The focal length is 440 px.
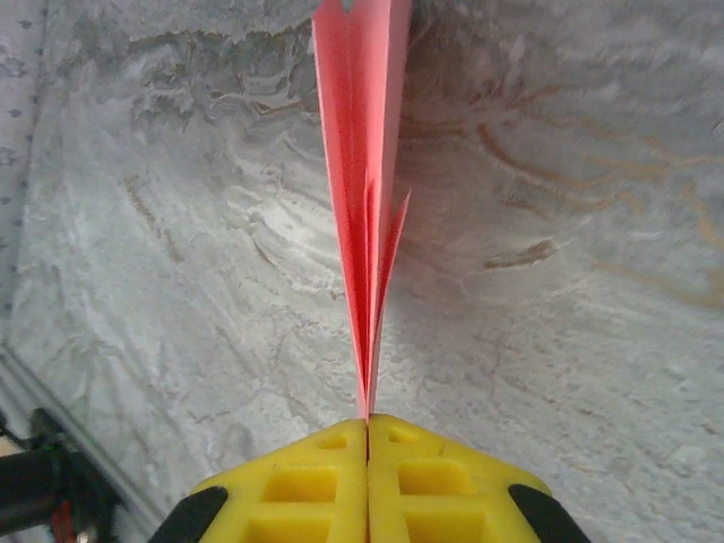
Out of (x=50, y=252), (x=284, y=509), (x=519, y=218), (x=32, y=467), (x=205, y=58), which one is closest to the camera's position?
(x=284, y=509)

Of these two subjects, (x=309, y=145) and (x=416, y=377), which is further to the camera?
(x=309, y=145)

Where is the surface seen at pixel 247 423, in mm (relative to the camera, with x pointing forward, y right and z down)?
(235, -62, 81)

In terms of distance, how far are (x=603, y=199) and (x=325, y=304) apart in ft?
0.395

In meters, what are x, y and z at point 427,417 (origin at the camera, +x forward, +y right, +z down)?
(0.165, 0.024, 0.055)

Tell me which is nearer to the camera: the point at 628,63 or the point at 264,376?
the point at 628,63

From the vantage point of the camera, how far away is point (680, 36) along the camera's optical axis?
121mm

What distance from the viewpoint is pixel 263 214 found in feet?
0.778

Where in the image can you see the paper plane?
(361, 114)

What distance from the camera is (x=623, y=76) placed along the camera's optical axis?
12.9 cm

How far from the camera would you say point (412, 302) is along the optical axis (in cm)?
17.2

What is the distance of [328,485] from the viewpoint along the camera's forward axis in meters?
0.071

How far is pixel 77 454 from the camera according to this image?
0.383 metres

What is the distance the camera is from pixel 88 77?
434 mm

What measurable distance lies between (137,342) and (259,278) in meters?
0.152

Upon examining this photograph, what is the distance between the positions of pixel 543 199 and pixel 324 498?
113 millimetres

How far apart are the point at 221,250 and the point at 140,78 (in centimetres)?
19.5

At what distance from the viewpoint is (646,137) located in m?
0.125
